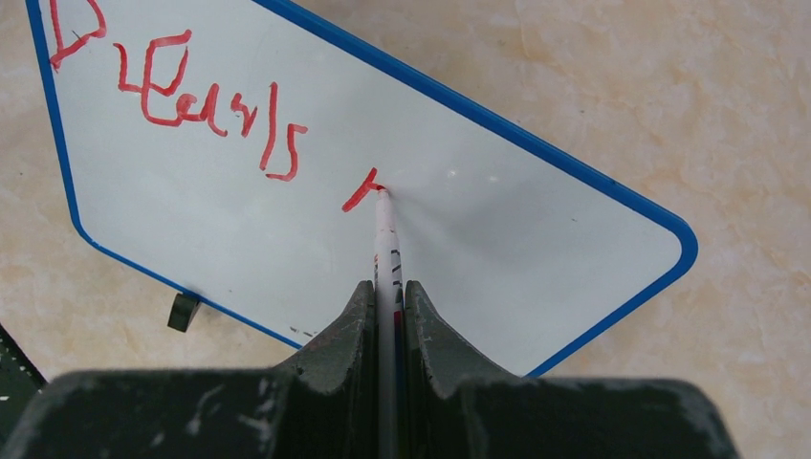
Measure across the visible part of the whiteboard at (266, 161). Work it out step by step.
Real span ≈ 29.8 cm
Edge pixels: (36, 47), (603, 330)
Span in the image = √((603 − 36)² + (330 − 47)²) = 634 px
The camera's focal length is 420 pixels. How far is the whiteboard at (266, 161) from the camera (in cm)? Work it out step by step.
Distance from the camera = focal length × real span / span in the image = 420 × 29.8 / 634 = 19.7 cm
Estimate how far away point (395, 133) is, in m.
0.178
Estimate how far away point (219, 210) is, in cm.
23.8
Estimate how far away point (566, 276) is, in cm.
19.9
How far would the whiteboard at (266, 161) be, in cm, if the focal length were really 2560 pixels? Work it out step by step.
Distance from the camera = focal length × real span / span in the image = 2560 × 29.8 / 634 = 120.3 cm
